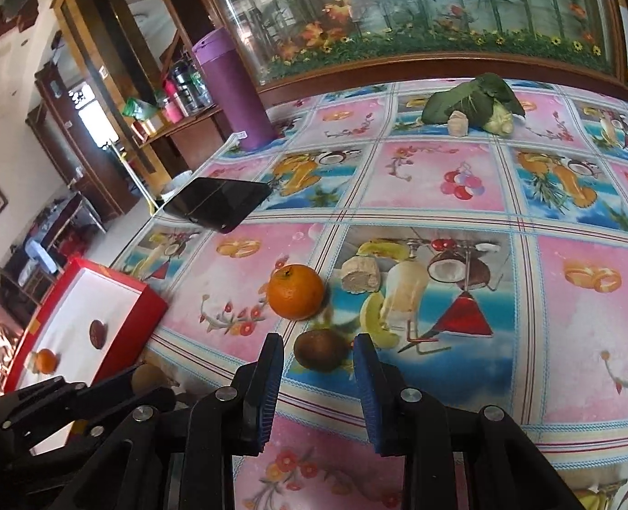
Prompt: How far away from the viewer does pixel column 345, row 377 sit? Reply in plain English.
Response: It's about 13.9 centimetres away.

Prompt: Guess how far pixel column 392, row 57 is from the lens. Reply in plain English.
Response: About 90.6 centimetres.

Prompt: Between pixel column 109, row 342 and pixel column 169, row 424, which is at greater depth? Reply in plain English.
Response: Pixel column 109, row 342 is the more distant one.

